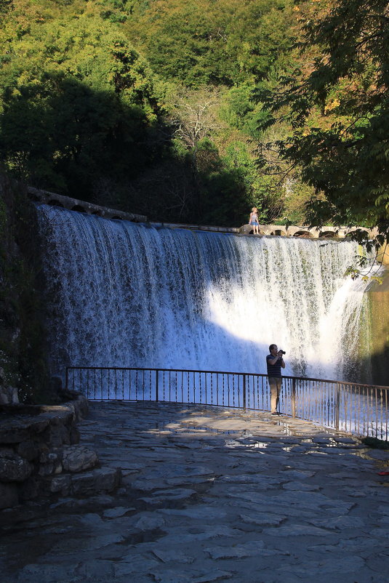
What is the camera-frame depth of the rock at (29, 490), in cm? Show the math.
Edge pixels: (30, 477), (30, 500)
Physical size across the view ≈ 24.4 cm
Size in the image = 500 - 477 = 23 px
Focal length ≈ 630 px
Distance = focal length * physical size / size in the image = 630 * 24.4 / 23 = 668.3 cm
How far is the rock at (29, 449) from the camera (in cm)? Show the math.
Edge pixels: (16, 450), (39, 450)
Physical size across the view ≈ 24.6 cm
Size in the image = 39 - 16 = 23 px
Distance = focal length * physical size / size in the image = 630 * 24.6 / 23 = 673.8 cm
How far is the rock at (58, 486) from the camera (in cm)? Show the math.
Edge pixels: (61, 474), (61, 496)
Physical size across the view ≈ 23.7 cm
Size in the image = 496 - 474 = 22 px
Distance = focal length * physical size / size in the image = 630 * 23.7 / 22 = 678.7 cm
